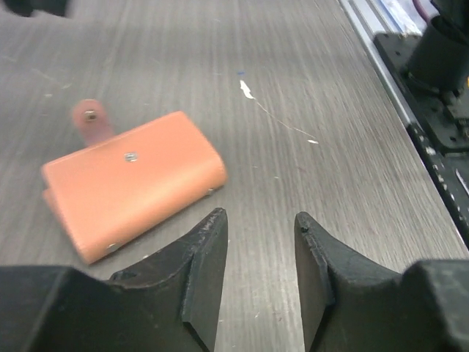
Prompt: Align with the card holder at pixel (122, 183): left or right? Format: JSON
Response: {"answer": "left"}

